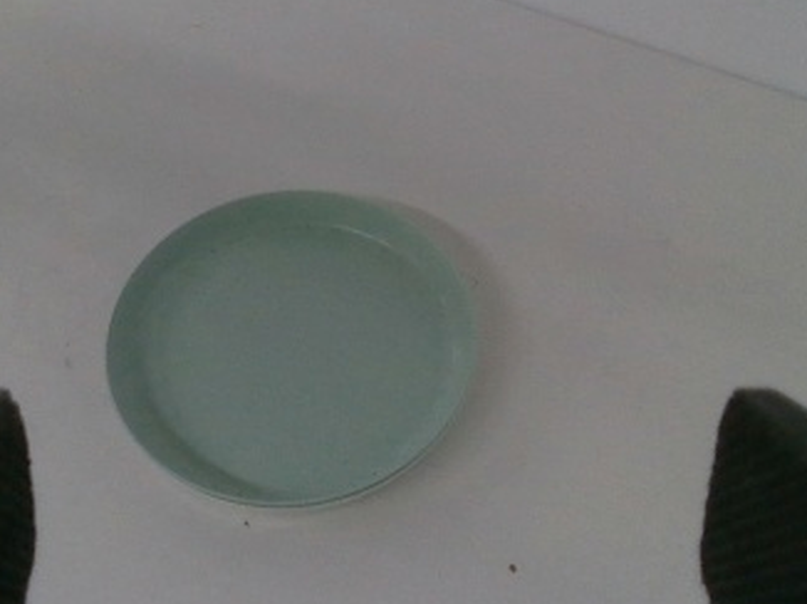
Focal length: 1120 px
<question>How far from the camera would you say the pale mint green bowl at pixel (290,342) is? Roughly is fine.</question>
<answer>Around 58 centimeters.</answer>
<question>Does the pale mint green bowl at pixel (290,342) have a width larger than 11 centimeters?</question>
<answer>Yes.</answer>
